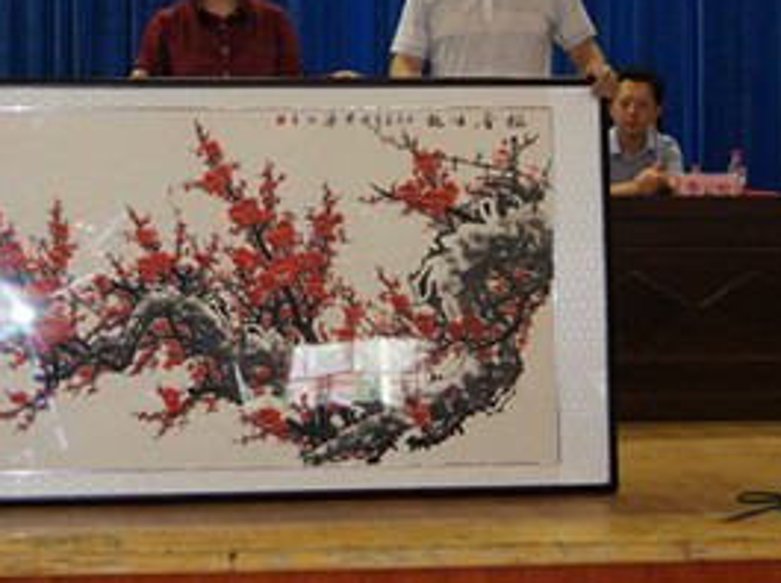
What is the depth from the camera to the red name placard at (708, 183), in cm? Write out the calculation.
Edges: (675, 186), (743, 186)
Real size parallel to the image plane: about 23.8 cm
Size in the image = 743 - 675 = 68 px
Focal length: about 1840 px
Depth = focal length * real size / size in the image = 1840 * 23.8 / 68 = 644.0 cm
